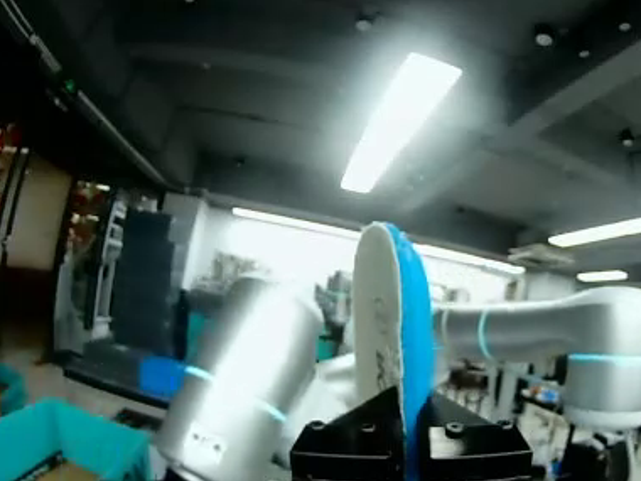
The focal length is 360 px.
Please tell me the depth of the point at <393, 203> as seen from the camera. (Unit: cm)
485.1 centimeters or so.
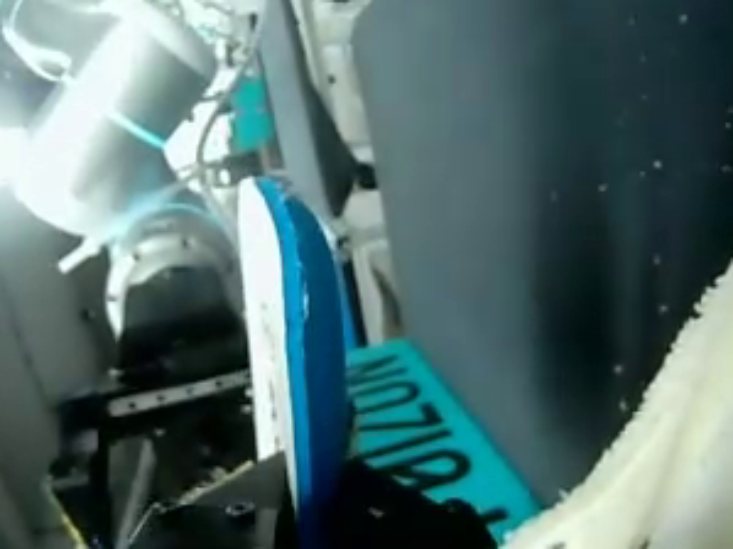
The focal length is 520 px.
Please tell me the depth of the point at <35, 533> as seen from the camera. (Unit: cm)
301.8 centimeters or so.
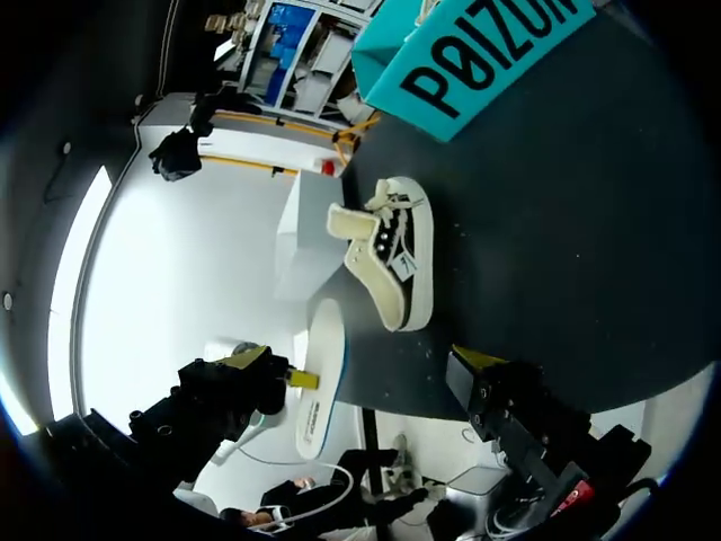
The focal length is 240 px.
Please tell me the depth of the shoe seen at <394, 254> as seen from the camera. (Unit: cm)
33.3 centimeters or so.
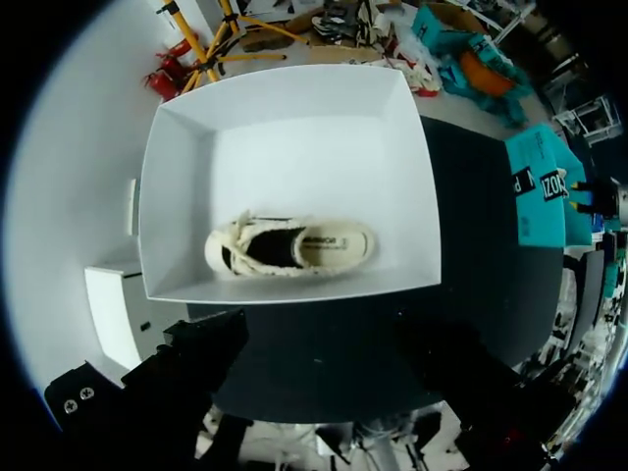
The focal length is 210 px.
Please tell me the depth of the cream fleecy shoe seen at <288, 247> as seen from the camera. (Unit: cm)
27.5 centimeters or so.
